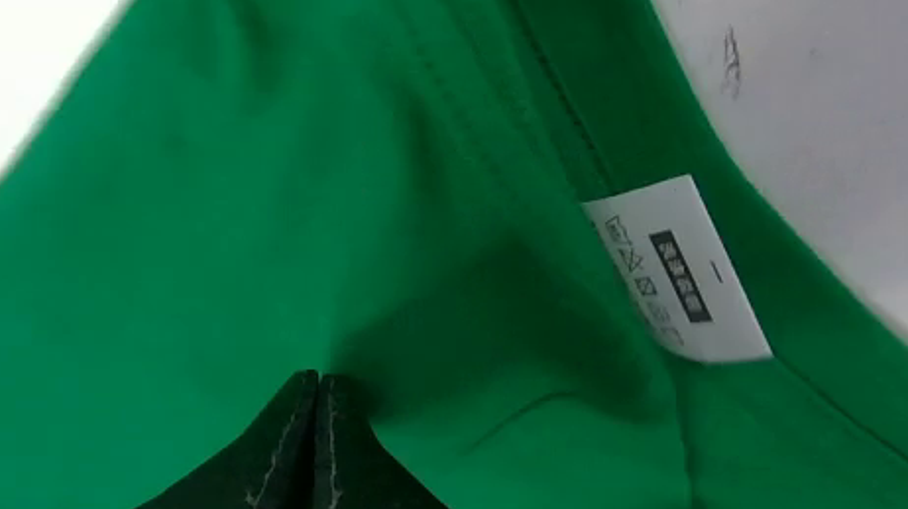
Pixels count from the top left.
**Question:** Would a person carrying the green cloth at pixel (323, 156) over to the white neck label have to move it toward the right or the left side of the photo?
**Answer:** Right.

**Question:** Is the white neck label narrow enough for the fingers, given they open to 2 in? Answer yes or no.
**Answer:** Yes.

**Question:** Against the white neck label, is the green cloth at pixel (323, 156) down or up in the picture?
**Answer:** Up.

